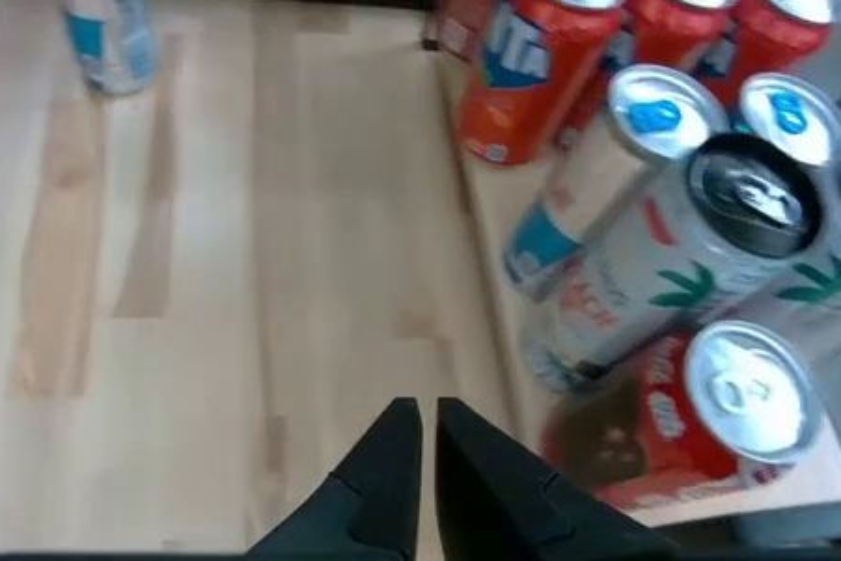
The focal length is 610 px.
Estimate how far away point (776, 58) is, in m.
0.334
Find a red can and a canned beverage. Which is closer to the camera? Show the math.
Red can: at (782, 28), depth ≈ 32.3 cm
Canned beverage: at (662, 118), depth ≈ 25.2 cm
Depths: 25.2 < 32.3
Answer: canned beverage
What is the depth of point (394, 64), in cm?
48.4
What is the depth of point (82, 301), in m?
0.363
